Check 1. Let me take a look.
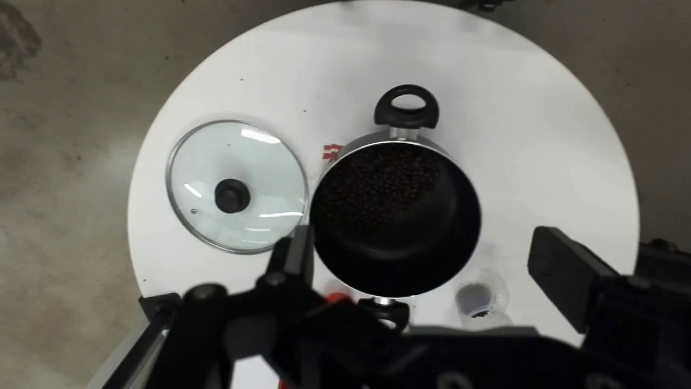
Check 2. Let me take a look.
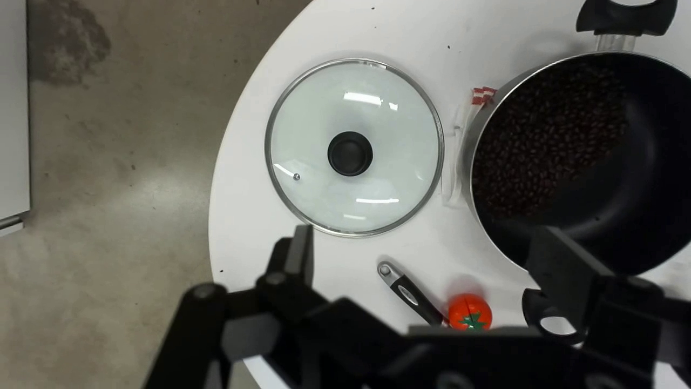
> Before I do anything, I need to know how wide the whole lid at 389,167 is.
25.0 centimetres
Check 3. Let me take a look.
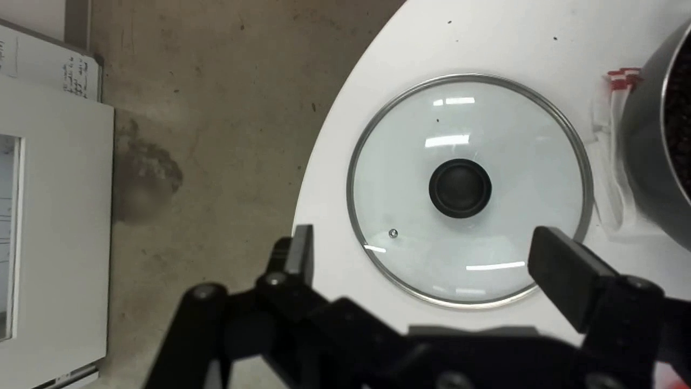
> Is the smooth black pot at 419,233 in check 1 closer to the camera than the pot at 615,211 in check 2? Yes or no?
no
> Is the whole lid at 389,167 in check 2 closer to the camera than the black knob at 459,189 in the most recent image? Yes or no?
no
